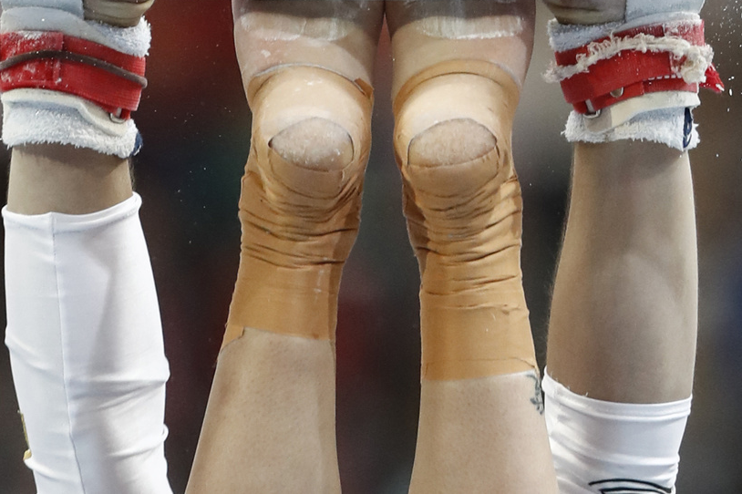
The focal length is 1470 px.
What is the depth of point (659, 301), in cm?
84.4
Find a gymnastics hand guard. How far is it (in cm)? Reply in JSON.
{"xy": [64, 46], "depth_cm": 81.5}
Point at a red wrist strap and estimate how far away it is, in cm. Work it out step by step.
Pixel: (633, 69)
Endpoints: (561, 86), (705, 44)
Apparent size = √((705 − 561)² + (86 − 44)²) = 150 px
Physical size ≈ 8.4 cm
Depth = focal length × physical size ÷ apparent size = 1470 × 8.4 ÷ 150 = 82.3 cm
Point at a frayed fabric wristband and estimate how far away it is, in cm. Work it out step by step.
Pixel: (633, 78)
Endpoints: (547, 78), (719, 78)
Apparent size = 719 − 547 = 172 px
Physical size ≈ 9.7 cm
Depth = focal length × physical size ÷ apparent size = 1470 × 9.7 ÷ 172 = 82.9 cm
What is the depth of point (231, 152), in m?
1.09
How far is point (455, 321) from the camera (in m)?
0.78
